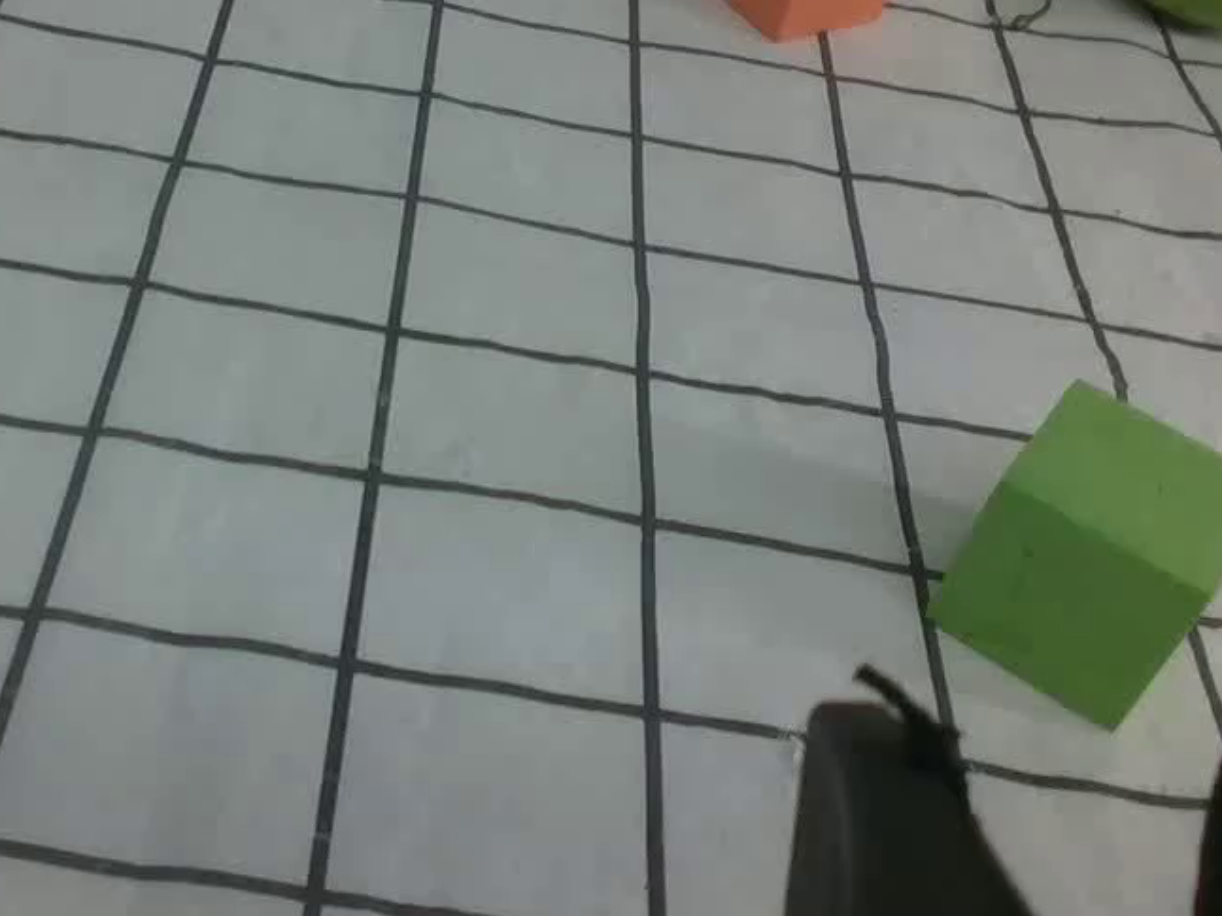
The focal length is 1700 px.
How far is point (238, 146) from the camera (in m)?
0.347
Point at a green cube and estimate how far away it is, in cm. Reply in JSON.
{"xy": [1100, 576], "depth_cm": 26.1}
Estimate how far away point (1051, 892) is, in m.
0.250
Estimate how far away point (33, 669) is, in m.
0.247
